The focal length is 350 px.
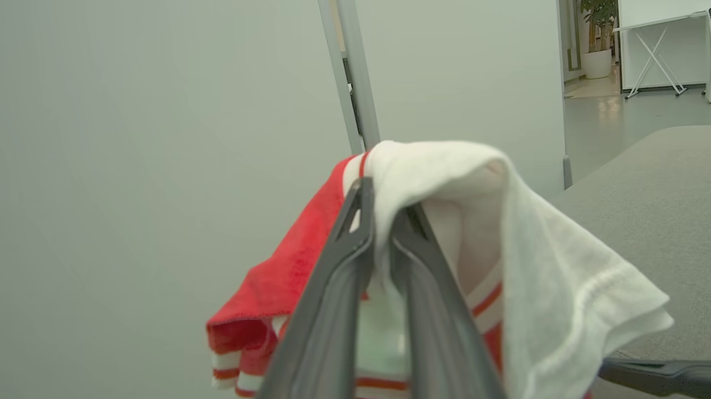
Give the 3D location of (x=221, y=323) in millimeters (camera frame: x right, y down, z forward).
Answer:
(-39, 36, 107)

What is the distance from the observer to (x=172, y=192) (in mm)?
563

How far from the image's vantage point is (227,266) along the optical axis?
634 millimetres

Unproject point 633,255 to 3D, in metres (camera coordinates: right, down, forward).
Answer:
(0.404, 0.083, 0.490)

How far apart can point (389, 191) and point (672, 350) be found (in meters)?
0.465

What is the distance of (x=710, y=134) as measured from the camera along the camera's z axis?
0.846 meters

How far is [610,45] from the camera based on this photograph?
3.682 metres

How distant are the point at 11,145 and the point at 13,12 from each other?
0.548ft

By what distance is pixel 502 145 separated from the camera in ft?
3.442

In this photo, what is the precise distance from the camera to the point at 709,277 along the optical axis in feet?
1.362

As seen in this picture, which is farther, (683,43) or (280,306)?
(683,43)

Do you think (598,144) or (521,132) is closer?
(521,132)

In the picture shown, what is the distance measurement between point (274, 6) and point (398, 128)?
374mm

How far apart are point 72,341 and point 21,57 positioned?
0.391 metres

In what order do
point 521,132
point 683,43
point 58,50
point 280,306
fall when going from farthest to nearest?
1. point 683,43
2. point 521,132
3. point 58,50
4. point 280,306

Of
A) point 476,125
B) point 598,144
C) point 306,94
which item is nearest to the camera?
point 306,94

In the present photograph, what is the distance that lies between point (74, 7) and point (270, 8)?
28.5 centimetres

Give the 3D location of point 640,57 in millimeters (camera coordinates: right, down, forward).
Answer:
(2696, -1337, 3019)

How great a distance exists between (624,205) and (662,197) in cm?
7.5

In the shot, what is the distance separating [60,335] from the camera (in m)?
0.506

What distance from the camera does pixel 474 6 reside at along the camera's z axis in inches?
35.23

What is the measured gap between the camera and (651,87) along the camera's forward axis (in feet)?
10.024

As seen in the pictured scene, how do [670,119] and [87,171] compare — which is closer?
[87,171]
